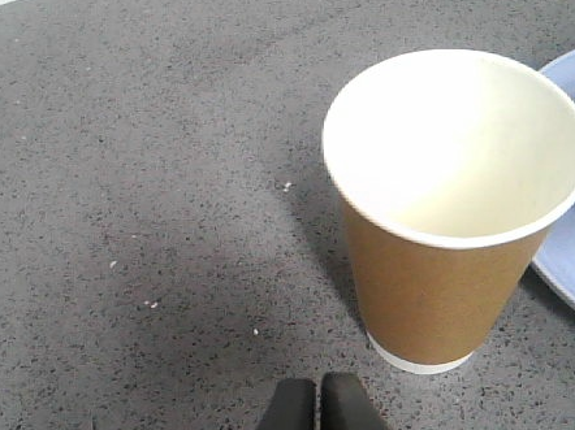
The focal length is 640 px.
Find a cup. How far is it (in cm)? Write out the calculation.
Position in the image: (455, 148)
Endpoints: (357, 297), (514, 61)
Apparent span = √((514 - 357)² + (297 - 61)²) = 283 px
Actual span ≈ 11.0 cm
Depth = focal length · actual span / apparent span = 640 · 11.0 / 283 = 24.9 cm
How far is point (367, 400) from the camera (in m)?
0.10
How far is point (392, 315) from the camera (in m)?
0.26
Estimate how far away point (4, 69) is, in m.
0.46
